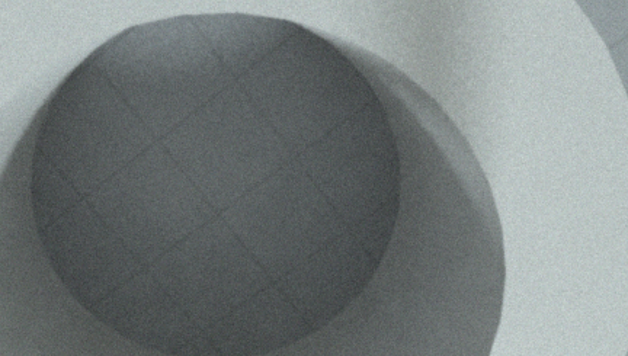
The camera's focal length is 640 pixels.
Input: Is the spot at (x=524, y=41) in front of the spot at (x=292, y=311), as seen from the camera?
Output: yes
Input: Depth to the spot at (x=337, y=231), please.
Output: Somewhere near 13.5 cm.
Input: The spot at (x=377, y=237) and the spot at (x=48, y=173): distance?
Output: 6.9 cm or so.
